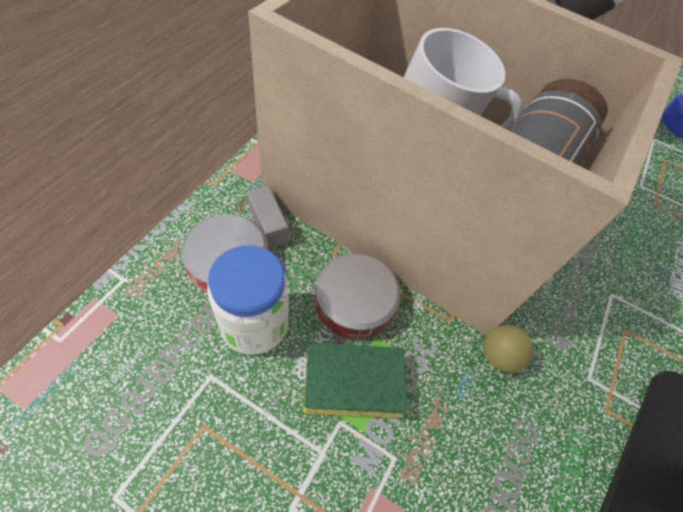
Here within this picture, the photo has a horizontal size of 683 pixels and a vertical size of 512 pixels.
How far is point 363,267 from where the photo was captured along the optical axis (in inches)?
17.21

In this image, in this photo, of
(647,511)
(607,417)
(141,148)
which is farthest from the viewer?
(141,148)

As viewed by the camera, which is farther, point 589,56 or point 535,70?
point 535,70

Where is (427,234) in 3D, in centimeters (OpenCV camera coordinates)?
(7.8, -2.0, 39.1)

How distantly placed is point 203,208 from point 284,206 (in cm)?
9.3

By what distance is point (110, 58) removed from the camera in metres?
1.597

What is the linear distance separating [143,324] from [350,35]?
0.367 meters

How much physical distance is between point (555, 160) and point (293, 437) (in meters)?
0.303

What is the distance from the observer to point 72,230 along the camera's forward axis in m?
1.199

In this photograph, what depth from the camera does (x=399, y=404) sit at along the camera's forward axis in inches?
14.86

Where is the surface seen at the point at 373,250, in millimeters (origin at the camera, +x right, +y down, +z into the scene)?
(34, -6, 461)

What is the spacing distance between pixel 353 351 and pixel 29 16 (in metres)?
2.044

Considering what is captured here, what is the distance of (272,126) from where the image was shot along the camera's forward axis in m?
0.412

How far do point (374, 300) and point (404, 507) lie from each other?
0.584 ft

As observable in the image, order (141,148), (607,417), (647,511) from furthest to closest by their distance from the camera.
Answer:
(141,148), (607,417), (647,511)

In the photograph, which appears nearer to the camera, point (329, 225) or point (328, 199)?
point (328, 199)

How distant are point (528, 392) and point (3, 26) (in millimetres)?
2142

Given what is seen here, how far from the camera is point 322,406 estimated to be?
1.212 feet

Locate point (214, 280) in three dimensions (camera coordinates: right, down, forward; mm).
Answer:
(-100, 19, 339)

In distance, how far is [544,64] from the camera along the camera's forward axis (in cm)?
41.4

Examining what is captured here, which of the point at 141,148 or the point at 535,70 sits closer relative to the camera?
the point at 535,70

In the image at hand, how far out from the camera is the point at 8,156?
131.0 centimetres

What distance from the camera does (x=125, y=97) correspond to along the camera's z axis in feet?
4.912
